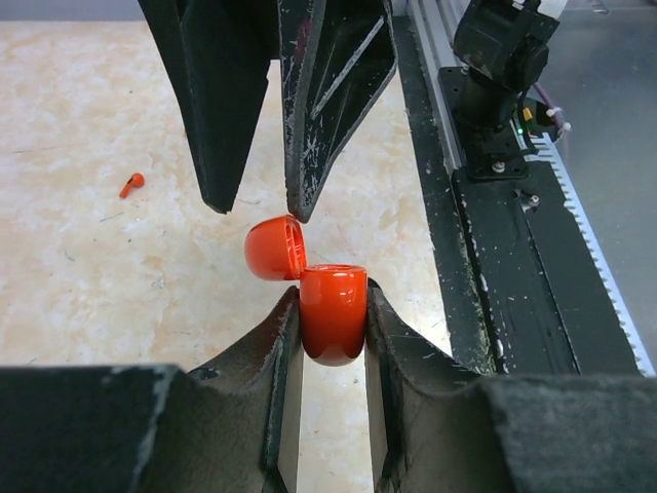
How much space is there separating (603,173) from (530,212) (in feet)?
0.39

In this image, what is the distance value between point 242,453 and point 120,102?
56.5 centimetres

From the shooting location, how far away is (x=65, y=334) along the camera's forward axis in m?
0.35

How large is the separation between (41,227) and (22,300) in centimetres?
8.2

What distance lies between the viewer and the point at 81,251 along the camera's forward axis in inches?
15.51

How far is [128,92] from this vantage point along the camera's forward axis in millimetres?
520

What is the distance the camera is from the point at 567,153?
0.47 m

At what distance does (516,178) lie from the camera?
44.3 centimetres

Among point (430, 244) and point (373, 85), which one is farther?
point (430, 244)

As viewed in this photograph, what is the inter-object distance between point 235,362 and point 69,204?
0.44 m

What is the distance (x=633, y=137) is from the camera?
48.5 cm

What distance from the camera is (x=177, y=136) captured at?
47.9 centimetres

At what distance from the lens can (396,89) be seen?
53.1 cm

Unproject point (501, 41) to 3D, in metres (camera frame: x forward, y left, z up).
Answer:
(0.372, -0.157, 0.193)

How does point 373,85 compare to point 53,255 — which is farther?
point 53,255

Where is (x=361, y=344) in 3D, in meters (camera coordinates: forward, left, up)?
(0.120, -0.008, -0.029)

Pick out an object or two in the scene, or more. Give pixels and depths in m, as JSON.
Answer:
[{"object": "red charging case", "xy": [334, 313], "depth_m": 0.112}]

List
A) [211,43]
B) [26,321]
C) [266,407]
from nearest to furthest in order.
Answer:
[266,407], [211,43], [26,321]
